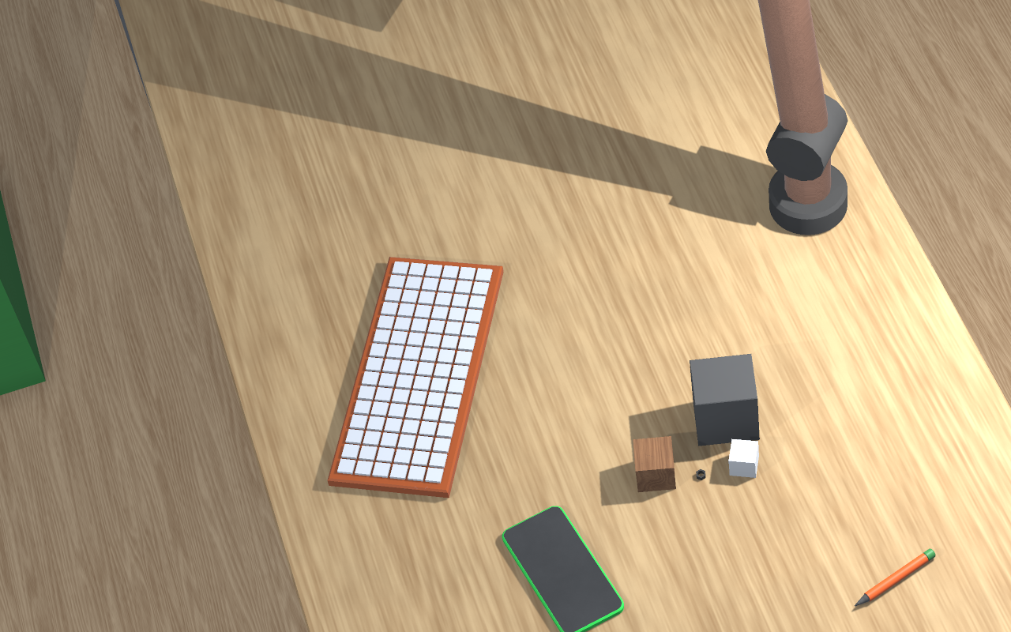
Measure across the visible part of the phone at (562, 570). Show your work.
Real span ~ 6.9 cm
Endpoints: (534, 589), (591, 553)
Span in pixels = sqrt((591 - 534)**2 + (589 - 553)**2) = 67 px
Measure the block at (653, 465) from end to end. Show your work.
Real span ~ 5.4 cm
Endpoints: (651, 437), (656, 490)
Span in pixels = sqrt((656 - 651)**2 + (490 - 437)**2) = 53 px
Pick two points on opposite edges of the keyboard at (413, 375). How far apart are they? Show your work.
Real span ~ 13.0 cm
Endpoints: (360, 362), (474, 390)
Span in pixels = sqrt((474 - 360)**2 + (390 - 362)**2) = 117 px
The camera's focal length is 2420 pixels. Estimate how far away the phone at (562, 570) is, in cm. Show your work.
Distance = focal length * real span / span in pixels = 2420 * 6.9 / 67 = 249.2 cm
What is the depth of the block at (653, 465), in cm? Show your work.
Distance = focal length * real span / span in pixels = 2420 * 5.4 / 53 = 246.6 cm
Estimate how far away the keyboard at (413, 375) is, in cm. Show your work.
Distance = focal length * real span / span in pixels = 2420 * 13.0 / 117 = 268.9 cm
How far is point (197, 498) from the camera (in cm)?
330.4
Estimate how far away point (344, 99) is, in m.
2.877
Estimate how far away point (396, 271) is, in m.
2.686
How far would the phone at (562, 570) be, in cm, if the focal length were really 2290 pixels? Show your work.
Distance = focal length * real span / span in pixels = 2290 * 6.9 / 67 = 235.8 cm
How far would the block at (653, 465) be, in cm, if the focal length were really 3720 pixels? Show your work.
Distance = focal length * real span / span in pixels = 3720 * 5.4 / 53 = 379.0 cm
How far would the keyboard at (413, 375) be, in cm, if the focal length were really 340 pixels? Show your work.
Distance = focal length * real span / span in pixels = 340 * 13.0 / 117 = 37.8 cm
